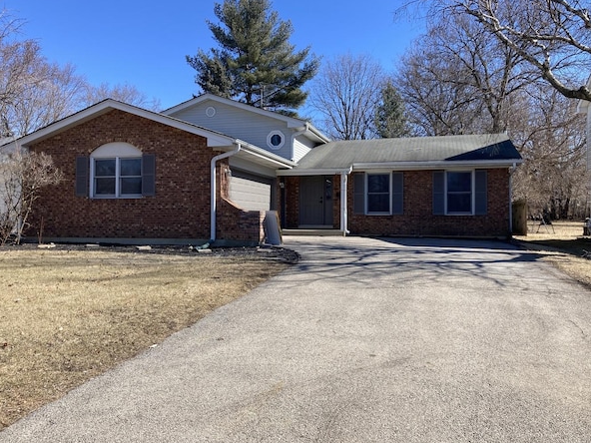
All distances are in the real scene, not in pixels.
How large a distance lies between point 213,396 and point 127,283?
4.14m

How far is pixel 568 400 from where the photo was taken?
3.11 metres

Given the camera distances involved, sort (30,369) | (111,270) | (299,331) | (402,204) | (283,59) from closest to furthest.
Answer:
(30,369), (299,331), (111,270), (402,204), (283,59)

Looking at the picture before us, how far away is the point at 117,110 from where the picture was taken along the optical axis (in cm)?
1310

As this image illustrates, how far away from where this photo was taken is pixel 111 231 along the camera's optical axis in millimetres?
13243

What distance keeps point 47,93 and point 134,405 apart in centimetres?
3246

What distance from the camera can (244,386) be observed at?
131 inches

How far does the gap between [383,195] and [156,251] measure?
28.7 feet

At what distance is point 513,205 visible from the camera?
18.3 m

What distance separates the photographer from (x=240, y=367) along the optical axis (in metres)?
3.68

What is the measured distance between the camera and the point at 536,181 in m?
28.7

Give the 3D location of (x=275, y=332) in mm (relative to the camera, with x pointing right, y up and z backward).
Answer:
(-199, -1082, -4605)

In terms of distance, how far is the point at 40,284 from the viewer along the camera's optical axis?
671 centimetres

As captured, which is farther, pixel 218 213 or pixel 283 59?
pixel 283 59

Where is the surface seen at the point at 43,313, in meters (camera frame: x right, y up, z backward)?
(-2.71, -0.99, -5.06)

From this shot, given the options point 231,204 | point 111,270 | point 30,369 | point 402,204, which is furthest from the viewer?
point 402,204

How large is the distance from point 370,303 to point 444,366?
2.05 metres

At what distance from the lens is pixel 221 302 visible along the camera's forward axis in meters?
5.77

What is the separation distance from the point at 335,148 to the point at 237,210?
8.76m

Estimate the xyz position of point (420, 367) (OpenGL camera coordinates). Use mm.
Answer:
(971, -1133, -3684)

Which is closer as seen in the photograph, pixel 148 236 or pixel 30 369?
pixel 30 369

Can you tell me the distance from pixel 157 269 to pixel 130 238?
5435 millimetres

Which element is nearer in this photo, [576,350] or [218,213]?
[576,350]
